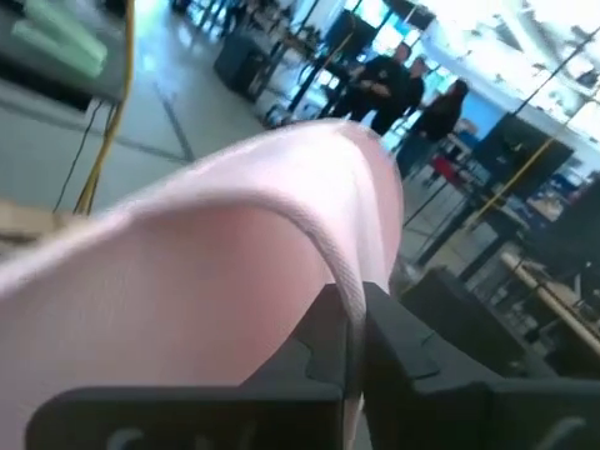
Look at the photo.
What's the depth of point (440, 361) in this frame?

2.5 inches.

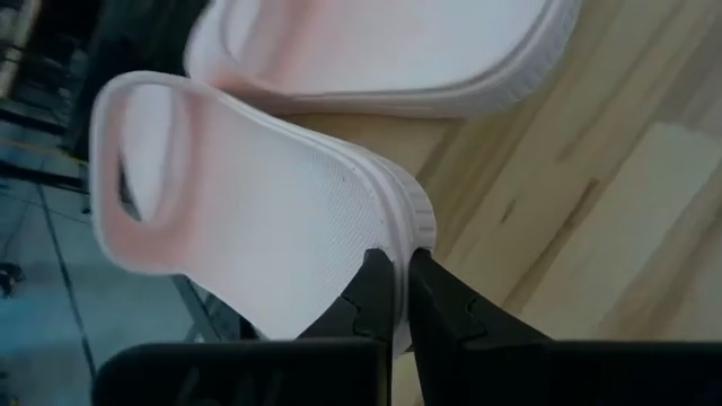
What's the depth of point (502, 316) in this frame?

2.6 inches.

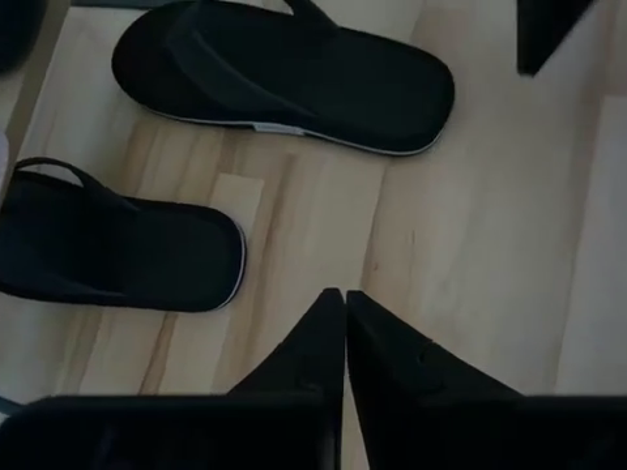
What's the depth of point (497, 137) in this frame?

12.6 inches.

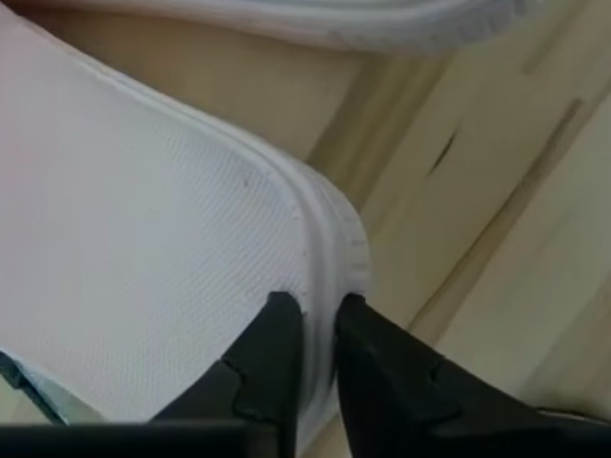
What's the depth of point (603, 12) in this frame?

9.9 inches.

